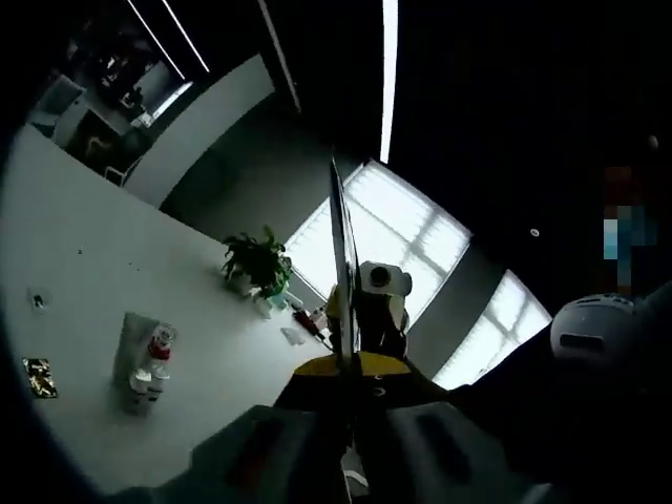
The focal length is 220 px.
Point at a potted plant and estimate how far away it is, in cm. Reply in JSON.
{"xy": [255, 263], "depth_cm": 104.4}
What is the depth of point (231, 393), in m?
0.422
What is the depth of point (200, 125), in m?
2.052
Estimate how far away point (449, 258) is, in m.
2.500
